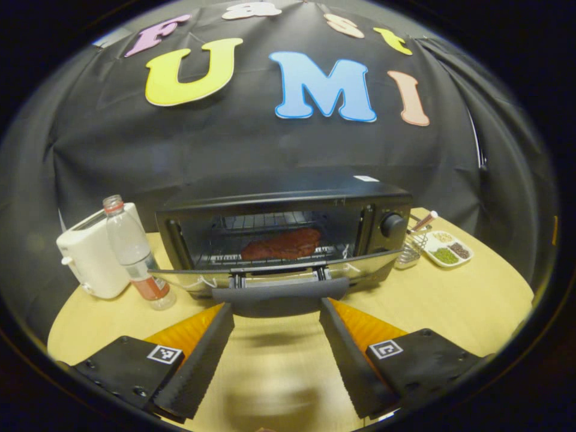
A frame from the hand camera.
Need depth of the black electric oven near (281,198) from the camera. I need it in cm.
22.4

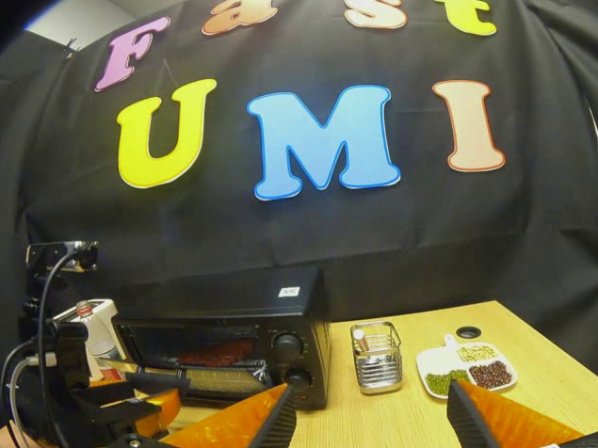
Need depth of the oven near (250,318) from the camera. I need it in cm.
37.8

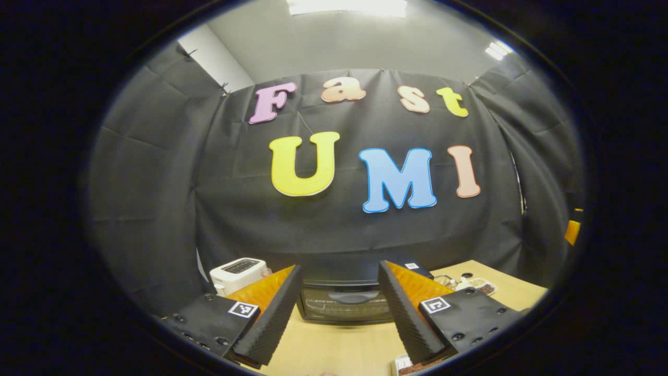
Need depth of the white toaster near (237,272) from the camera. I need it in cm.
42.9

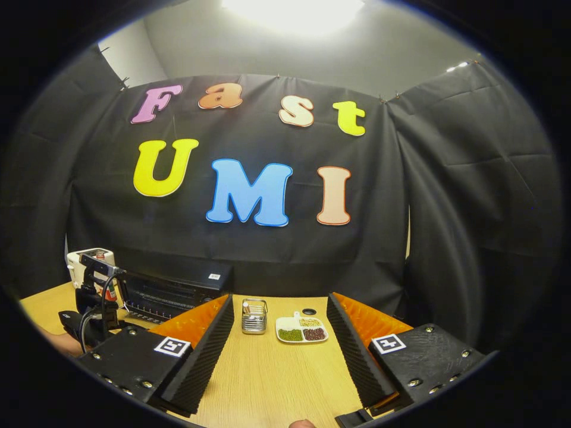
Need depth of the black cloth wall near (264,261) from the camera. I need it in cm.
76.1

